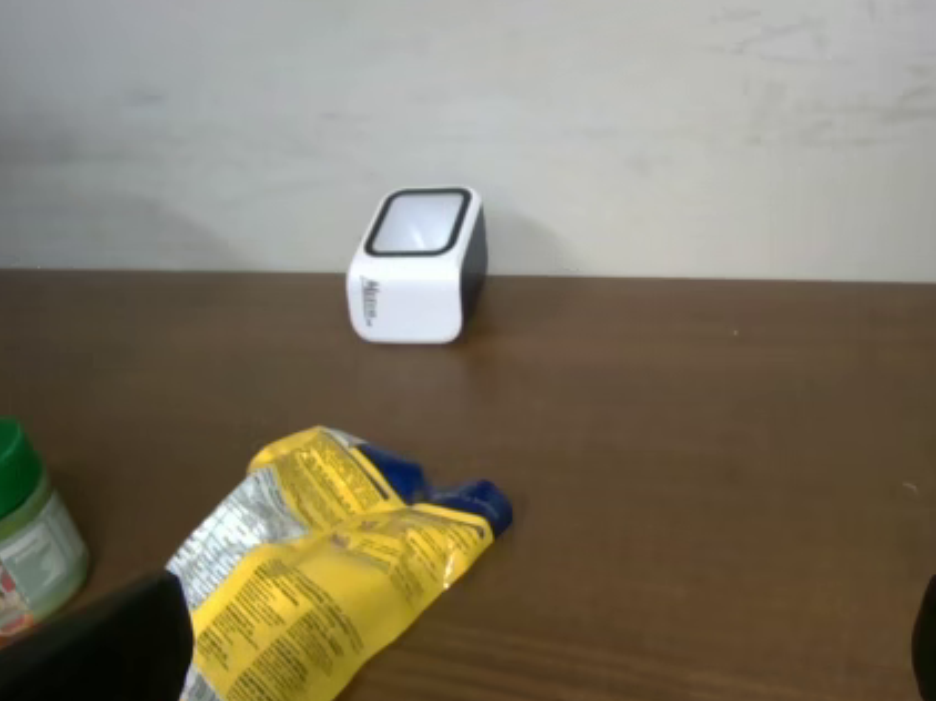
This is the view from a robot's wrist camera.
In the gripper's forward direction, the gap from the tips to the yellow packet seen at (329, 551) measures 18.2 cm.
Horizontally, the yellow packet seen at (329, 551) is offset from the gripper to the left.
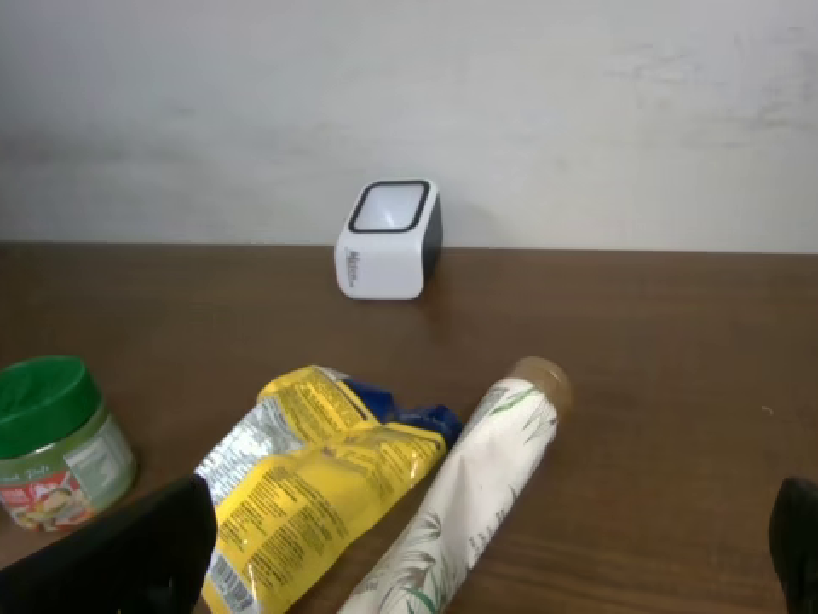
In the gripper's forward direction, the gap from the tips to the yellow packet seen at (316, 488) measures 15.8 cm.
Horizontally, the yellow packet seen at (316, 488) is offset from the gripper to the left.
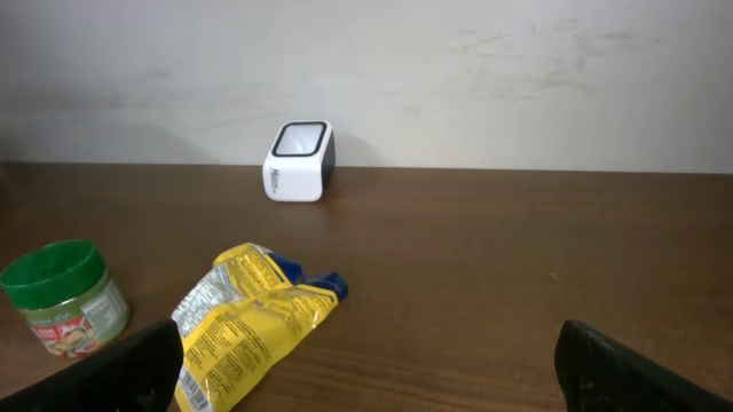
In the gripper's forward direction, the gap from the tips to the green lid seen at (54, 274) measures 17.8 cm.
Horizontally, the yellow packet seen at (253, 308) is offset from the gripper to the left.
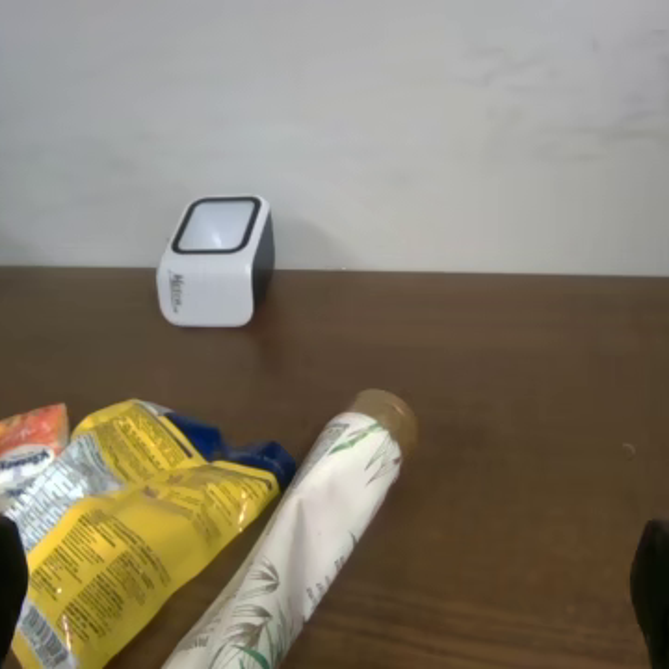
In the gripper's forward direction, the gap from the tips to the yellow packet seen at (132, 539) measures 15.3 cm.
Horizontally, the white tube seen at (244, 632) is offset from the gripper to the left.
